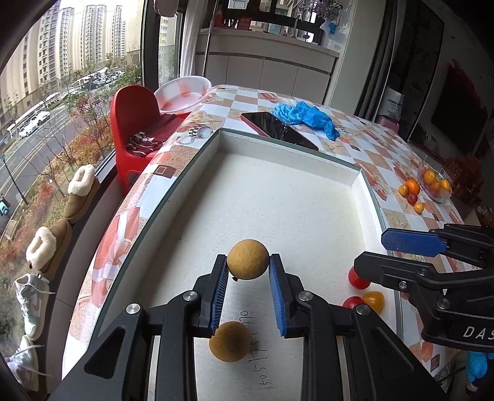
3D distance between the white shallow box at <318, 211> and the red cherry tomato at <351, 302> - 4.4 inches
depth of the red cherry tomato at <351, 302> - 4.8 inches
